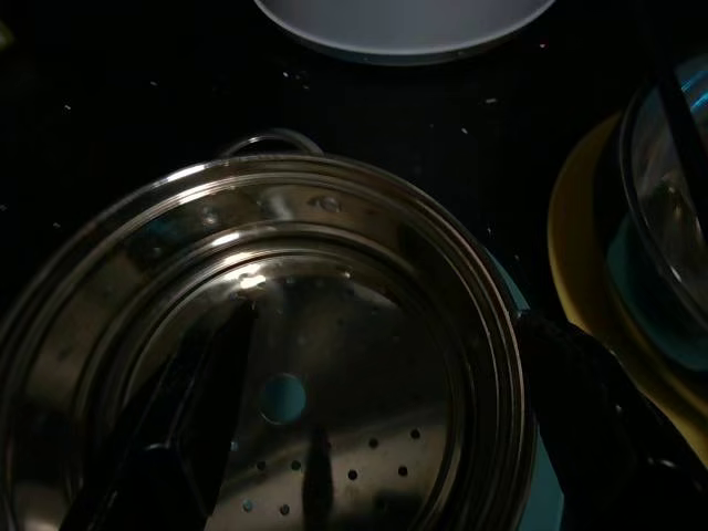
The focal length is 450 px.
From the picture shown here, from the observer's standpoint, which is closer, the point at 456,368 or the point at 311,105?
the point at 456,368

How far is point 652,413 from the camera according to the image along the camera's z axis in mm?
68

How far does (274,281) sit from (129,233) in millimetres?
62

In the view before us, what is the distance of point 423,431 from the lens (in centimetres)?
16.7

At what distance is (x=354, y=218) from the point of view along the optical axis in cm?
18.4

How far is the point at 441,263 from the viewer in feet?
0.550

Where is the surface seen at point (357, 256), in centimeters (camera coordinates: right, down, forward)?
(0.1, -0.2, 19.3)

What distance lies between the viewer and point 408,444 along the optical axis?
0.167 m

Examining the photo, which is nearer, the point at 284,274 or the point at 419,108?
the point at 284,274

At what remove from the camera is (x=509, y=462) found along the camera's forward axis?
0.108 meters

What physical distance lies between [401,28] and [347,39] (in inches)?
1.42

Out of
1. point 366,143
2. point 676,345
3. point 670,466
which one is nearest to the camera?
point 670,466

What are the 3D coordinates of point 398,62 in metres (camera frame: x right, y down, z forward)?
(0.029, -0.134, 0.299)

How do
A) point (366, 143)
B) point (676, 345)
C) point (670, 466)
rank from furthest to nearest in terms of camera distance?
point (366, 143) > point (676, 345) > point (670, 466)

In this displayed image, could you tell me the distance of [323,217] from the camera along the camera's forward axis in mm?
190

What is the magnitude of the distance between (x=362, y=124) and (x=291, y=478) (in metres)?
0.207

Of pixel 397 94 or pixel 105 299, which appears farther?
pixel 397 94

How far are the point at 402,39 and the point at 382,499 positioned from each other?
0.264 metres

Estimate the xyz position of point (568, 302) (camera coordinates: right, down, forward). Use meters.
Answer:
(0.094, 0.018, 0.196)

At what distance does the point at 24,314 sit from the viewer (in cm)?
15.3

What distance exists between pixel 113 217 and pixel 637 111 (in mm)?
204

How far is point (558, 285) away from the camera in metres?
0.201

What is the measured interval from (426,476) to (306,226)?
4.33 inches
